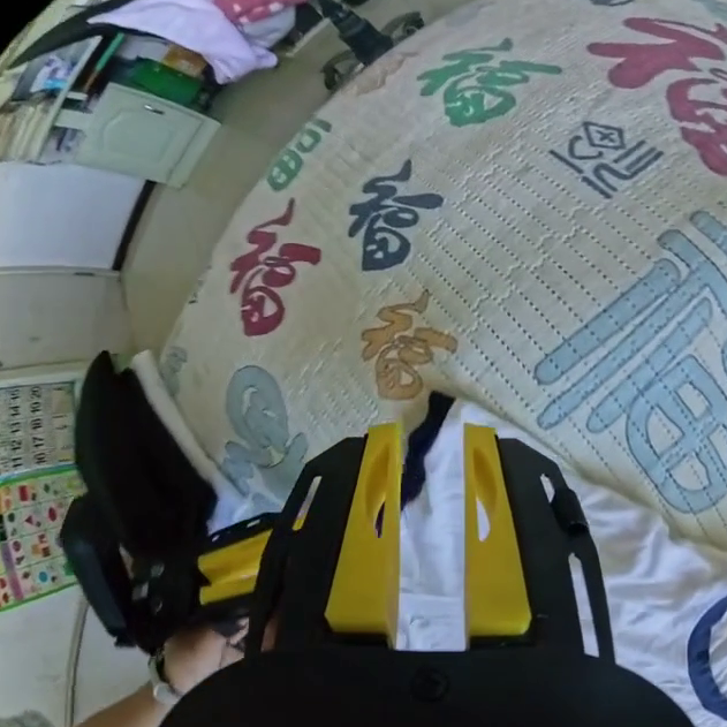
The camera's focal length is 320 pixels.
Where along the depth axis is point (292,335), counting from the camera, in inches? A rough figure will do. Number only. 10
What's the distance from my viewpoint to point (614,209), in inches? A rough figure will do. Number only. 5
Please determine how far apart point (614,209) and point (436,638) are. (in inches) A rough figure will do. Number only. 12
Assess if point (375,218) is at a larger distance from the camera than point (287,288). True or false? false
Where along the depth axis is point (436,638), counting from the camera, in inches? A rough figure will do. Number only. 7
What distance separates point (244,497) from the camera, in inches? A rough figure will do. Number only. 12
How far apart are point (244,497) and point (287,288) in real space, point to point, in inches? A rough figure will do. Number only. 8
